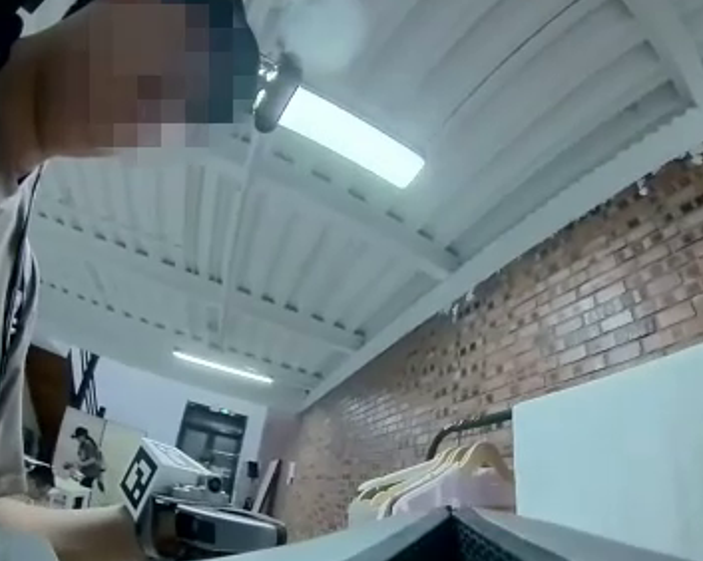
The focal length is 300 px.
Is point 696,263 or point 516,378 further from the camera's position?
point 516,378

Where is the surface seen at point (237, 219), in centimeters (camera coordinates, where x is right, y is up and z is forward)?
(-70.2, 38.4, 196.9)

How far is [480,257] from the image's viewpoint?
1.66m

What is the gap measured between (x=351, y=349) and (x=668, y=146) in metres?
2.97

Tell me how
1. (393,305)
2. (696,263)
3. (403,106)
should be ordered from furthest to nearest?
(393,305) → (403,106) → (696,263)

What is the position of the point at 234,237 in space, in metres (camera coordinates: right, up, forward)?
(-0.794, 0.302, 2.153)

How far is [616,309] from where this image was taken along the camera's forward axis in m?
0.74

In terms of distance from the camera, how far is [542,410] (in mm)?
451

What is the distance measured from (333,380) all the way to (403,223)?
6.979 feet

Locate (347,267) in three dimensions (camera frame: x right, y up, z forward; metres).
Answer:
(-0.033, 0.101, 2.431)

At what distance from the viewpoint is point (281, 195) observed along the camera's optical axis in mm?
1780

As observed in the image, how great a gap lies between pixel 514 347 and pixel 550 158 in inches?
41.40

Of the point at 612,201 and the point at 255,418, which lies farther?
the point at 255,418

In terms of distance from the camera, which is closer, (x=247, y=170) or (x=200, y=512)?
(x=200, y=512)

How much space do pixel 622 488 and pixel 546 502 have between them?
146 mm

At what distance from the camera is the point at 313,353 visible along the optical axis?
373.1 cm

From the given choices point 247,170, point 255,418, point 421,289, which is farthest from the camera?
point 255,418

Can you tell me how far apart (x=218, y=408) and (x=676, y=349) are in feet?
18.73

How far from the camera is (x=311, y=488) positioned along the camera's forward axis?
9.160 feet

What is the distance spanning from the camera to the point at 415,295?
2362 mm

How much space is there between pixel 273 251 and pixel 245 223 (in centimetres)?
29.9

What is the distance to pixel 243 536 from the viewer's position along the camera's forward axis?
20.2cm

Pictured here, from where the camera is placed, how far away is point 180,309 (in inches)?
135.32
